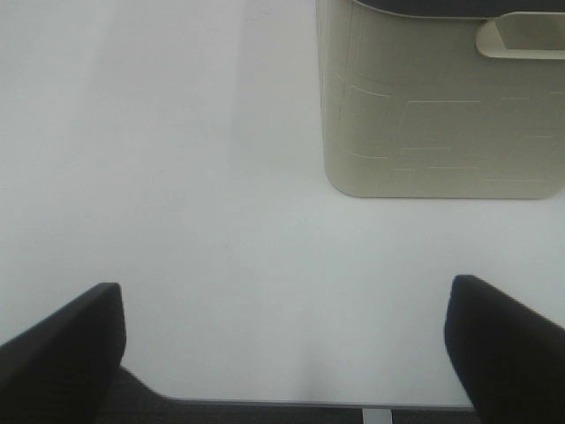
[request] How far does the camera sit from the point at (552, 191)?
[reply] about 38.6 cm
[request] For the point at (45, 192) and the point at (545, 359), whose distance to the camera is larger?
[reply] the point at (45, 192)
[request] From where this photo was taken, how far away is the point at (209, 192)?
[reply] about 40.8 cm
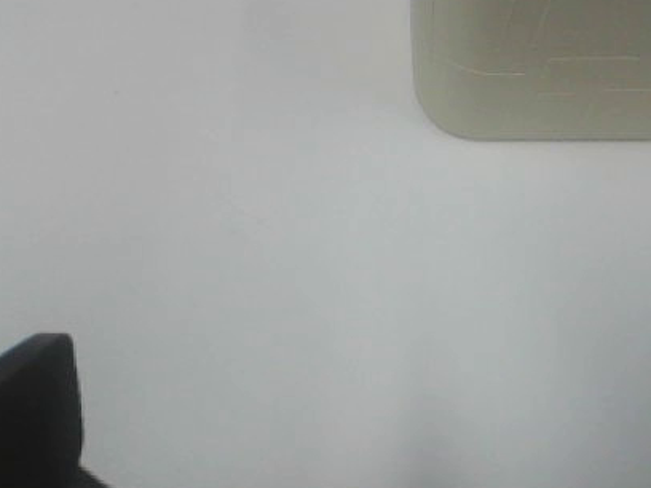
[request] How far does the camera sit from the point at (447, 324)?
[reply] about 35.6 cm
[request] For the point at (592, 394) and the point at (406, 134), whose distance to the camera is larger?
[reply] the point at (406, 134)
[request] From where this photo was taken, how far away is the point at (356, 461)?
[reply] about 33.6 cm
